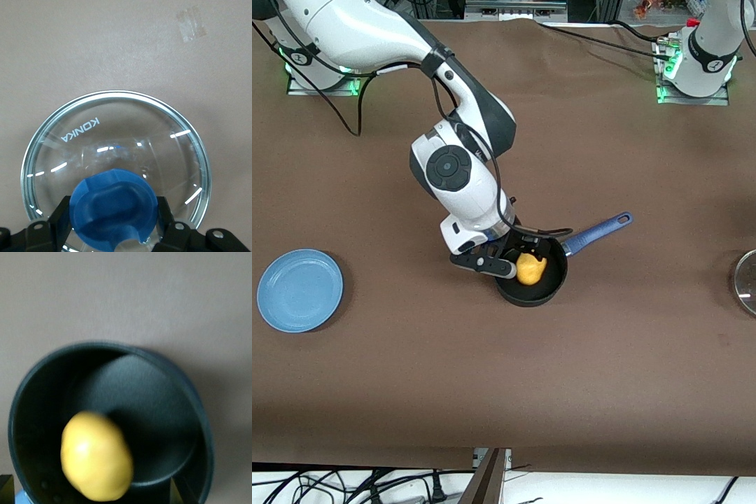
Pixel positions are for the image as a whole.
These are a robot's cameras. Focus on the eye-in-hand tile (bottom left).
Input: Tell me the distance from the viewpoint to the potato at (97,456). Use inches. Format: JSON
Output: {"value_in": 9}
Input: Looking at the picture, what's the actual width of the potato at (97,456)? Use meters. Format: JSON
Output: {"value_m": 0.07}
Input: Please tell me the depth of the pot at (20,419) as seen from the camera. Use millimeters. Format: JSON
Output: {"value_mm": 255}
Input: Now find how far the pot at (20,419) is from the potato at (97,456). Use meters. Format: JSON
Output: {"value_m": 0.08}
